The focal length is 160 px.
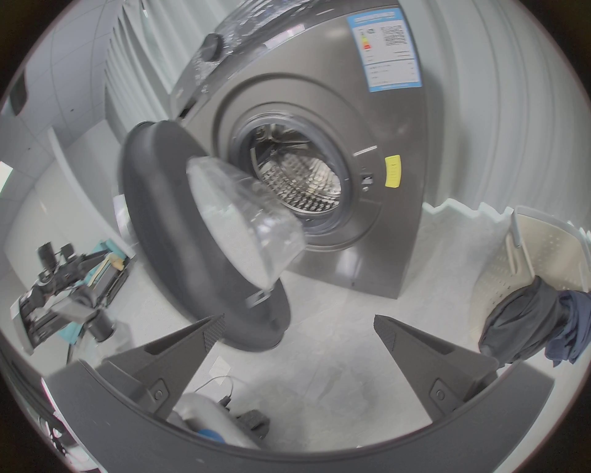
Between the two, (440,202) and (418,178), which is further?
(440,202)

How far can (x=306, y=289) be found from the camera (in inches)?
26.91

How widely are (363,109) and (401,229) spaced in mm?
230

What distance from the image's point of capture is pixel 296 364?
1.534ft

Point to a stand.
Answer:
[68,289]

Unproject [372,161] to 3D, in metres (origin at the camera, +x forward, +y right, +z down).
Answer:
(0.230, 0.125, -0.120)

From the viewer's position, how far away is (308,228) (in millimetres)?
444

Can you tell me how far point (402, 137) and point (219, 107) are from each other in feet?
1.193

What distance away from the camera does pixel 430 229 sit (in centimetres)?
63.8

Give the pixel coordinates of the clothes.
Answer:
(529, 320)

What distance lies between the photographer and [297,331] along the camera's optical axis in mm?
558

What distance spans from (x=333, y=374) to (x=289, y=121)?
67.9 cm

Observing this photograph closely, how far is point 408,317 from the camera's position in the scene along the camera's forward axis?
44.4 cm

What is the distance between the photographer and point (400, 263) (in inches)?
13.88

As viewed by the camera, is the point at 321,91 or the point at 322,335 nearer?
the point at 321,91

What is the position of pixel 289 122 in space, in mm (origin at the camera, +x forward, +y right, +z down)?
(248, -12, -201)

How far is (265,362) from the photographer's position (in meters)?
0.501

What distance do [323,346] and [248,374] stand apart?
0.311 m

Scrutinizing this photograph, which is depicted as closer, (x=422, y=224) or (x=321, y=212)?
(x=321, y=212)
